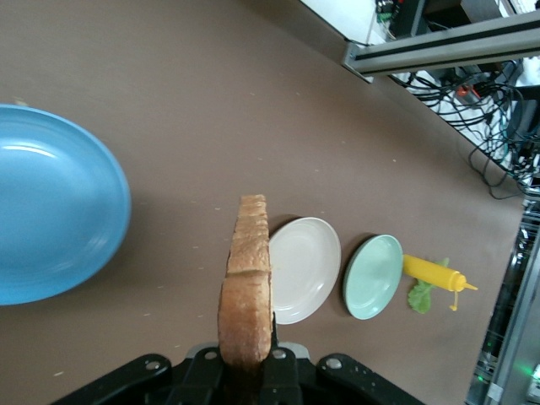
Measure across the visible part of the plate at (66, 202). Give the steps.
Real size ≈ 18.4 cm
Edges: (65, 119), (65, 290)
Size in the image = 290 − 119 = 171 px
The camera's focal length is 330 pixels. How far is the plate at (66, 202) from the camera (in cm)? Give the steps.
Depth = focal length × real size / size in the image = 330 × 18.4 / 171 = 35.5 cm
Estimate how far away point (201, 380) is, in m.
0.100
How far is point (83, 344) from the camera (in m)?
0.403
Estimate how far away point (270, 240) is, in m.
0.532
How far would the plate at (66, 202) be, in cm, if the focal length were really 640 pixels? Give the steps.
Depth = focal length × real size / size in the image = 640 × 18.4 / 171 = 68.9 cm
